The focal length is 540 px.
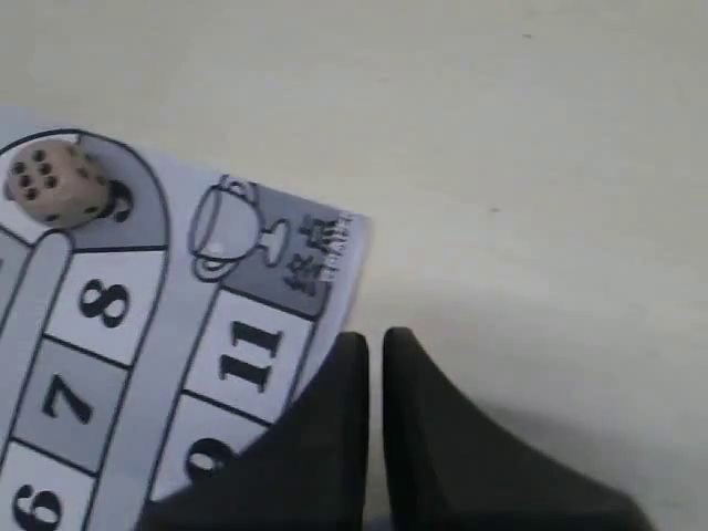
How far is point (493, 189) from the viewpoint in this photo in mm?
225

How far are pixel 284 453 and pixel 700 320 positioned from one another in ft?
0.636

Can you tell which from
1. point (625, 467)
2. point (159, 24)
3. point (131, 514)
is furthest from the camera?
point (159, 24)

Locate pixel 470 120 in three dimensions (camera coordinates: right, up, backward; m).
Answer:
(0.050, 0.052, -0.231)

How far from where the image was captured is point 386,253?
22.7 cm

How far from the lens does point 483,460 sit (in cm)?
6.6

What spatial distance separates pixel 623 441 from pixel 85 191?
0.762 feet

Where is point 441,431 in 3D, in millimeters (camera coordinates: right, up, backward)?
(12, -26, -75)

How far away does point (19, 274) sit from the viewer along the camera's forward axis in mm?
250

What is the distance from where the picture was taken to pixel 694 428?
20.0 cm

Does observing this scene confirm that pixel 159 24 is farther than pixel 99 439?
Yes

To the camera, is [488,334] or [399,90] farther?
[399,90]

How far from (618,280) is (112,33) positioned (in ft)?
0.825

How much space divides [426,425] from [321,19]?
0.215 meters

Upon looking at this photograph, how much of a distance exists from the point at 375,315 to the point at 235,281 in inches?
2.46

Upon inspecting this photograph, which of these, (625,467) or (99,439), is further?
(99,439)

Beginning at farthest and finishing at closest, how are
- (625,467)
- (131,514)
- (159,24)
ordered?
1. (159,24)
2. (131,514)
3. (625,467)

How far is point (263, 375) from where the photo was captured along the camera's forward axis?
0.226 m

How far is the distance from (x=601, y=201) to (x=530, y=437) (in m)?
0.096

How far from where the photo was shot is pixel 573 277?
21.4cm

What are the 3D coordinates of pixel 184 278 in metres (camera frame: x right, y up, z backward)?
(-0.073, -0.015, -0.238)

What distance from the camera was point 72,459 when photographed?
0.233 metres

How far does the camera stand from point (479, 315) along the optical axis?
217 millimetres
